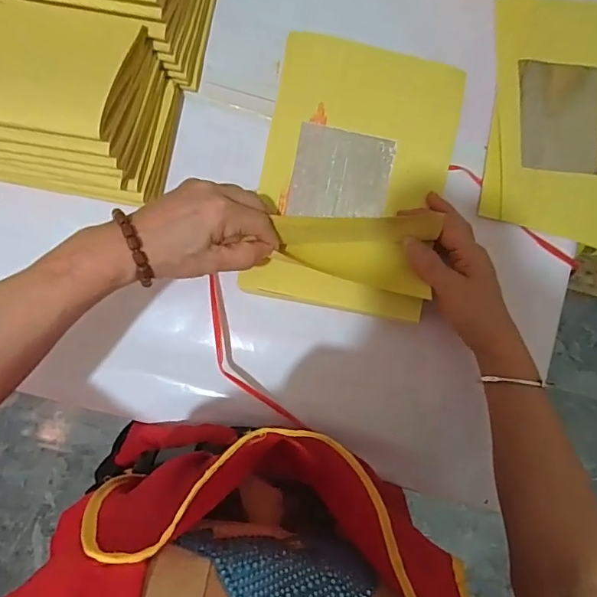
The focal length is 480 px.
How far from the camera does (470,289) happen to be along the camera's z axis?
37.6 cm

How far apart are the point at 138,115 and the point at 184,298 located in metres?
0.159

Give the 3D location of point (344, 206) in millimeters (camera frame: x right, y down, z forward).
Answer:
(41, -80, 425)

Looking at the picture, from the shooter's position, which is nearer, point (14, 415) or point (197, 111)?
point (197, 111)

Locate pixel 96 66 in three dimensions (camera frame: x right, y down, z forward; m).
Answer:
(-0.147, -0.168, 0.367)

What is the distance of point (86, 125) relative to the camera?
1.158 feet

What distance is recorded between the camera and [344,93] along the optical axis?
0.425m

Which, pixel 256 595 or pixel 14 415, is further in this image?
pixel 14 415

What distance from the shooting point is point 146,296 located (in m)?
0.452

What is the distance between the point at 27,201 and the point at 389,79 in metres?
0.370

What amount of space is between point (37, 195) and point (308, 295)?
0.993 ft

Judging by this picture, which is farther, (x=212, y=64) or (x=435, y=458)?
(x=212, y=64)

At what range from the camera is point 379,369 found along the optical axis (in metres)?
0.462

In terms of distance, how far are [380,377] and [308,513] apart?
0.674 feet

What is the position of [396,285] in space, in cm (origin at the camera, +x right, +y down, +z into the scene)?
(8.3, -1.1, 39.8)

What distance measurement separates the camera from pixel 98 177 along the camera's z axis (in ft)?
1.312

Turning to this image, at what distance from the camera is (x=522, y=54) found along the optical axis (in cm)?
47.8

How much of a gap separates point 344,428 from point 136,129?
0.323m

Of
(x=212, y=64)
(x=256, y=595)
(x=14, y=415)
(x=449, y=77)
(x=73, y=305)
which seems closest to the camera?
(x=256, y=595)

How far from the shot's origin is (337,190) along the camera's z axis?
0.426m

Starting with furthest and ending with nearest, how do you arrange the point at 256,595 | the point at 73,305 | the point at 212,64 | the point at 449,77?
1. the point at 212,64
2. the point at 449,77
3. the point at 73,305
4. the point at 256,595

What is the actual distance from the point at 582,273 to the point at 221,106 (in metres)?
1.171

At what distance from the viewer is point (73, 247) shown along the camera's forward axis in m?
0.326
